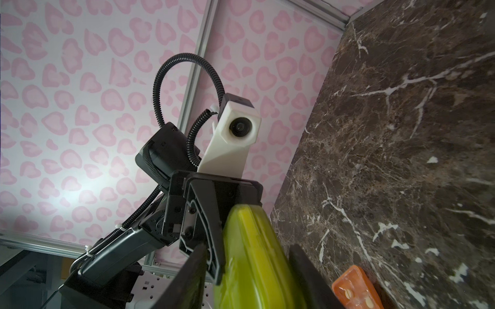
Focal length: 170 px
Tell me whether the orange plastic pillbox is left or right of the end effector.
Right.
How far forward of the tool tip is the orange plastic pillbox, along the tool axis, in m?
0.086 m.
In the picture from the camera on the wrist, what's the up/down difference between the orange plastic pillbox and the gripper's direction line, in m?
Down by 0.194 m.
